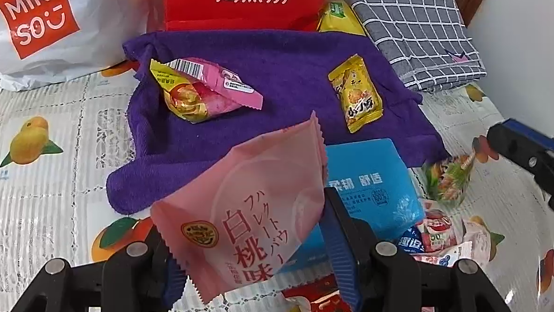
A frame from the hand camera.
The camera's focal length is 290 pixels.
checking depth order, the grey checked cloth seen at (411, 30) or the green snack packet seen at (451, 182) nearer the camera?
green snack packet
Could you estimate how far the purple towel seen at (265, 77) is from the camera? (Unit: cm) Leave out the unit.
37.0
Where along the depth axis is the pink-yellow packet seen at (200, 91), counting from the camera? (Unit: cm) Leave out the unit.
26.6
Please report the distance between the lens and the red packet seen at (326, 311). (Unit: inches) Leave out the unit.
7.1
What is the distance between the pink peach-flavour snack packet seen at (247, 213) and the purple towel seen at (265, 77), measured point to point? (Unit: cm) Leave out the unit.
29.8
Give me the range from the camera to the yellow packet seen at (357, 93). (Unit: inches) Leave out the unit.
12.8
